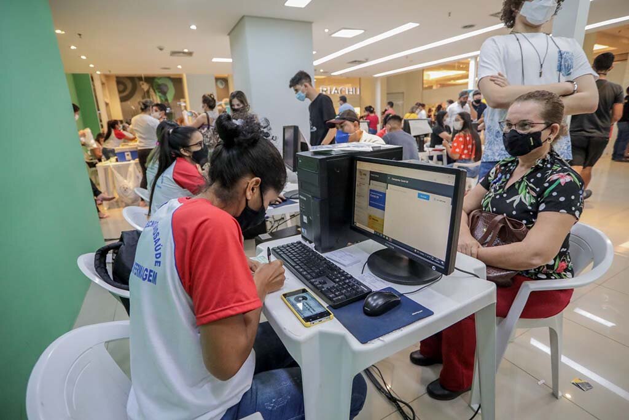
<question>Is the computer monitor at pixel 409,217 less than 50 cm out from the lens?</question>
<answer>No</answer>
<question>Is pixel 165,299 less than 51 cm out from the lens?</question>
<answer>No</answer>
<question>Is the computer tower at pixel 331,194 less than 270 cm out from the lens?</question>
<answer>Yes</answer>
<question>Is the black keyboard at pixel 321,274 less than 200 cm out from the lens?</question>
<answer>Yes</answer>
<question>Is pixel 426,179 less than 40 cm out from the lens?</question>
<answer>No</answer>
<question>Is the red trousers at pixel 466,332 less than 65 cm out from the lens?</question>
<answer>No</answer>
